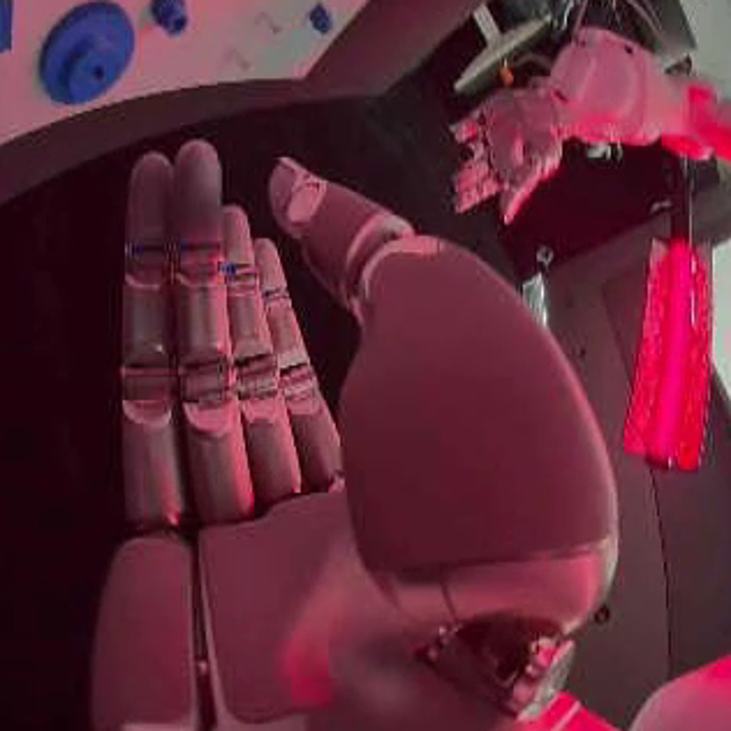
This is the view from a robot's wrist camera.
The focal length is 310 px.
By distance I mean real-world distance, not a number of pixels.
Pixel <609, 368> and pixel <500, 77> are 168.4 cm apart.
From the viewpoint of this photo, pixel <500, 77> is 156.9 cm away.
From the look of it, pixel <609, 368> is 164.1 cm from the camera.
In this image, the depth of pixel <176, 49> is roughly 15.7 cm.
In this image, the depth of pixel <102, 146> is roughly 18.5 cm.
Pixel <190, 15> lies at roughly 13.7 cm from the camera.
